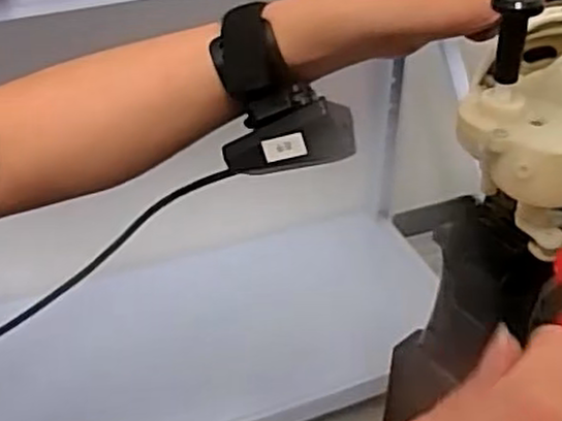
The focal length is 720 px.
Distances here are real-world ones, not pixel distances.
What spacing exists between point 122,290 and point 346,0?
1.176 meters

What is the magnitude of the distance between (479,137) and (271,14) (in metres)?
0.132

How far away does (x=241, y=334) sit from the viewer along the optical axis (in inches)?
53.68

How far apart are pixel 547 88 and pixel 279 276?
118.4 centimetres

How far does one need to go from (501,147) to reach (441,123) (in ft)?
3.924

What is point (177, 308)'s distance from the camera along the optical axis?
1.421 m

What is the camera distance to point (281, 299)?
4.671ft

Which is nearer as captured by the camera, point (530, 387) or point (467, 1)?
point (530, 387)

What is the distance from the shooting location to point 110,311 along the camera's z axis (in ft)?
4.595

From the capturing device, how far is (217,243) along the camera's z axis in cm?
156.3

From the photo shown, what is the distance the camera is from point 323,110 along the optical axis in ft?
1.242

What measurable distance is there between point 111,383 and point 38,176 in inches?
36.84

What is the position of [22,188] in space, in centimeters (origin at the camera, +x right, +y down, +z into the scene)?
(-14.8, -1.3, 40.9)

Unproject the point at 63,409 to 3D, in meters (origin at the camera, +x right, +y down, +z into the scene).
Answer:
(-0.356, 0.317, 1.221)

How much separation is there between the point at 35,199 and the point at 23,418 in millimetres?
890

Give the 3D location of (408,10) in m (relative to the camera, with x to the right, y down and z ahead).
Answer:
(0.061, -0.096, 0.341)

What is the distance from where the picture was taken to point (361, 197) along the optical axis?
1564mm

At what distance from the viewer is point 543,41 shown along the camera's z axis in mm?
305

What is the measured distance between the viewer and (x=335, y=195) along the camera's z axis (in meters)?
1.574
